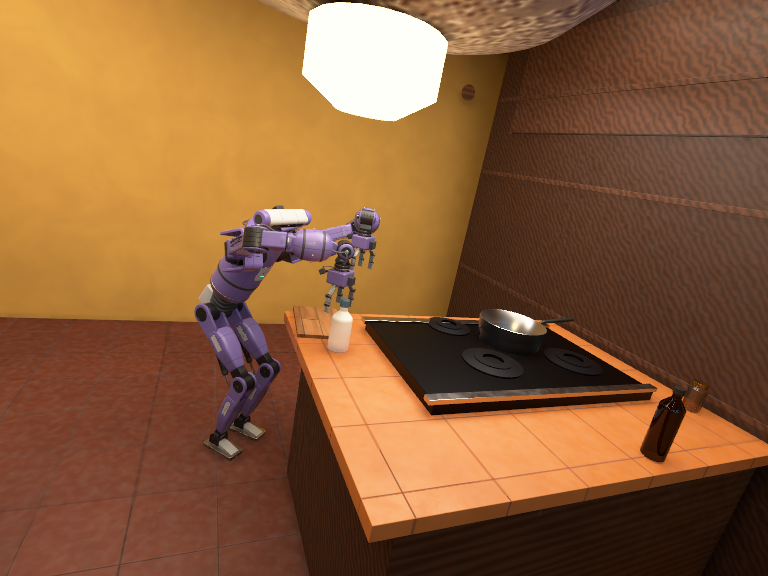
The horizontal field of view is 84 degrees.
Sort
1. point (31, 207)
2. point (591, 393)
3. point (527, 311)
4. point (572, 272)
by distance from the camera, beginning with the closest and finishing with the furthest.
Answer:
1. point (591, 393)
2. point (572, 272)
3. point (527, 311)
4. point (31, 207)

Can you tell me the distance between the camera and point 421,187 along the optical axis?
4195 millimetres

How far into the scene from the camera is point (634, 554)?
156.1cm

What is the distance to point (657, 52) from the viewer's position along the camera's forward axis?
7.138 ft

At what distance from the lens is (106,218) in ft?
10.89

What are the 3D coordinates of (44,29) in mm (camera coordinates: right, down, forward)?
(-2276, -1733, 2835)

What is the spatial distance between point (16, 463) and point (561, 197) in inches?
129.60

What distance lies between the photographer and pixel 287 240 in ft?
5.16

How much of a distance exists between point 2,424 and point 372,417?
2.19m

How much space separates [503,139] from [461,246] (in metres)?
1.49

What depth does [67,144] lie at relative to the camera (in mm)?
3080

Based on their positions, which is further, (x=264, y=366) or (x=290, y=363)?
(x=290, y=363)

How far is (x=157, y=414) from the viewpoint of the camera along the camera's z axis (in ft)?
8.33

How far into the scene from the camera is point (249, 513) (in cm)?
199.0

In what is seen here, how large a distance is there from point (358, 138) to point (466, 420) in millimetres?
3032

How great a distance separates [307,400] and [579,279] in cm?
173.4

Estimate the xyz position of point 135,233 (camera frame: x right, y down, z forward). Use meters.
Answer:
(-2.013, -0.442, 3.426)

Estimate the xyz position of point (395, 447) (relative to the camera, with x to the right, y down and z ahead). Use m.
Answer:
(0.033, 0.461, 1.223)

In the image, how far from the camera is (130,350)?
316.9 cm

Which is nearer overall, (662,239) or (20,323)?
(662,239)

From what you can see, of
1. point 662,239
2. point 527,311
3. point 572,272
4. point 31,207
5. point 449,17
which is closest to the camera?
point 449,17

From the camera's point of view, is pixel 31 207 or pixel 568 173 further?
pixel 31 207

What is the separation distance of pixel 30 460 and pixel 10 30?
2732 millimetres
